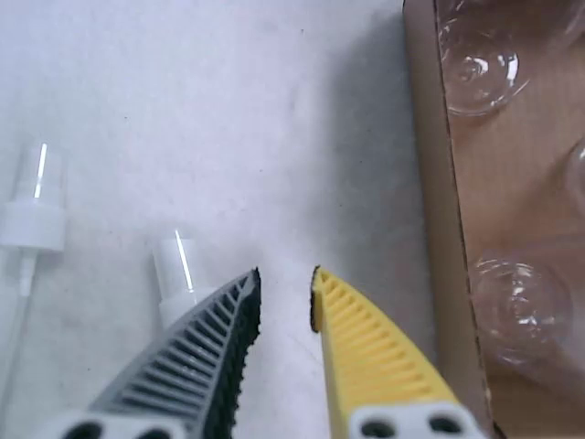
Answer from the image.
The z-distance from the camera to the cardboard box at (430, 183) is 5.7 inches.
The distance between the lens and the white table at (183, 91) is 7.1 inches.
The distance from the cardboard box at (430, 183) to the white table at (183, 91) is 4.4 inches.
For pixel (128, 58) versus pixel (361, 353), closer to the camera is pixel (361, 353).
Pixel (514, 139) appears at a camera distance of 6.4 inches.
